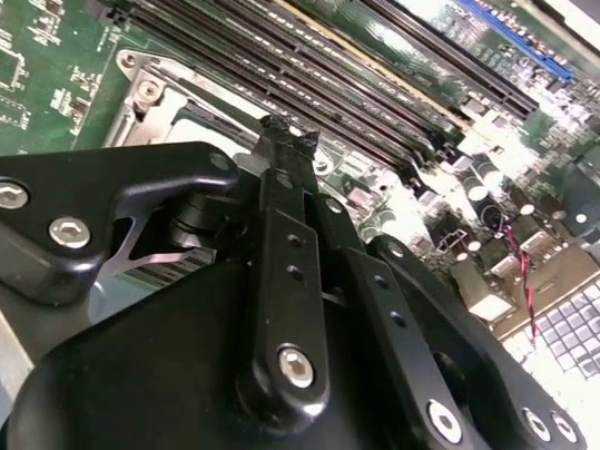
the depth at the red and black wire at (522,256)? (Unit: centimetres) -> 19.0 centimetres, roughly.
